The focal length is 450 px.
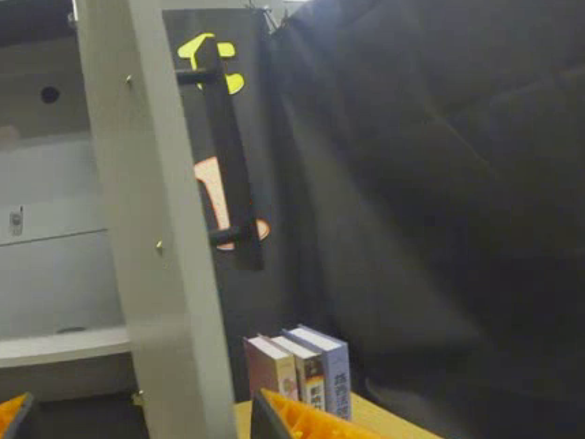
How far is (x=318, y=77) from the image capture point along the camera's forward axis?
1.356 m

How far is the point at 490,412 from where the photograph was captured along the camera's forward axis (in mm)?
885

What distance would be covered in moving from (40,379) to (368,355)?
89.8cm

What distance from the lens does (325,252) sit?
136.9cm

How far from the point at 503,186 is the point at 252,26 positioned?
3.821ft

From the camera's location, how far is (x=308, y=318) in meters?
1.311

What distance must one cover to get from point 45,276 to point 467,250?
864 mm

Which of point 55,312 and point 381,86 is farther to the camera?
point 381,86

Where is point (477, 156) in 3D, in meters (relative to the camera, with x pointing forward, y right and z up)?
(0.889, 0.403, 0.145)

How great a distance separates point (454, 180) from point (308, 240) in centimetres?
55.0

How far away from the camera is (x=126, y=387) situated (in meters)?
0.695

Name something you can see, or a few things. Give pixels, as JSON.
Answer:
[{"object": "dark bar handle", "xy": [233, 160]}, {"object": "pale shelf", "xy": [10, 346]}]

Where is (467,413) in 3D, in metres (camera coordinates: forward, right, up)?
(0.942, 0.465, -0.522)

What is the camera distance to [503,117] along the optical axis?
0.805m

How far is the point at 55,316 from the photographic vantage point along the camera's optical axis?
0.680 m

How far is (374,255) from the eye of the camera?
122.7 cm

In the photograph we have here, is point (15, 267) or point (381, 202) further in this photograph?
point (381, 202)

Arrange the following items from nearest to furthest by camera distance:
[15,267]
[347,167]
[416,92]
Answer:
[15,267] → [416,92] → [347,167]
